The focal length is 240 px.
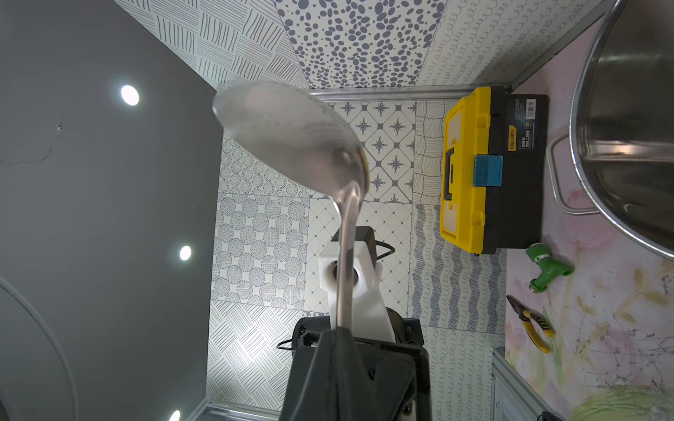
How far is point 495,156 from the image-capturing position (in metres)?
0.528

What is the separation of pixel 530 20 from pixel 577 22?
9.4cm

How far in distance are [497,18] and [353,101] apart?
1.370 ft

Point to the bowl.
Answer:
(632,133)

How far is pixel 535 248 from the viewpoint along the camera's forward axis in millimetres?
511

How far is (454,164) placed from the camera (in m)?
0.601

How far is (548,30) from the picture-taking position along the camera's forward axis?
0.502 metres

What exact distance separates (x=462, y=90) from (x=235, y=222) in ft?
2.790

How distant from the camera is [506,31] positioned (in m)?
0.512

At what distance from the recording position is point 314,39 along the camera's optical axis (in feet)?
1.863

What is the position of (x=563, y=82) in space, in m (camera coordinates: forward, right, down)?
(0.489, 0.477, -0.239)

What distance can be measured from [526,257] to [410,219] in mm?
300

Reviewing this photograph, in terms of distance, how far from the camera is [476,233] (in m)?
0.539

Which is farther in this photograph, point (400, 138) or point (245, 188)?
point (245, 188)

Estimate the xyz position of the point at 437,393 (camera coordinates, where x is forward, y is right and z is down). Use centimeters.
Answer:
(73.3, 32.4, 54.7)

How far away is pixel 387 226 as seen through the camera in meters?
0.769

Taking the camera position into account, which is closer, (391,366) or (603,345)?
(391,366)

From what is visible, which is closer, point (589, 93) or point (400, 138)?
point (589, 93)
